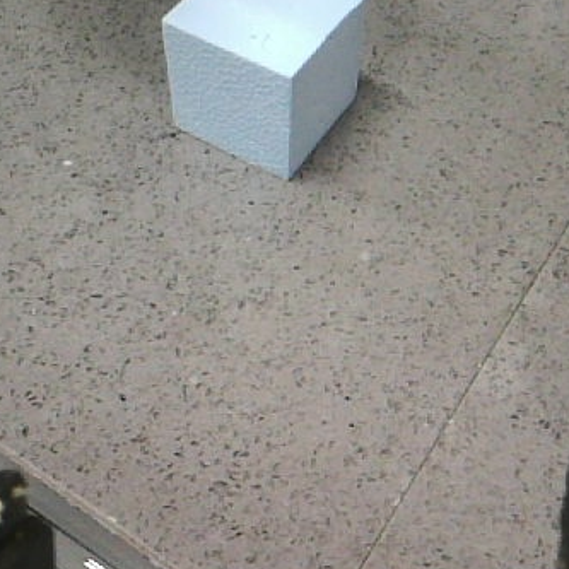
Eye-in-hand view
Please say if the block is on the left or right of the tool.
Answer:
left
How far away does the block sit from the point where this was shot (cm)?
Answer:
32.0 centimetres
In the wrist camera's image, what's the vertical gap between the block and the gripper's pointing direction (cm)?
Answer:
up: 4.8 centimetres
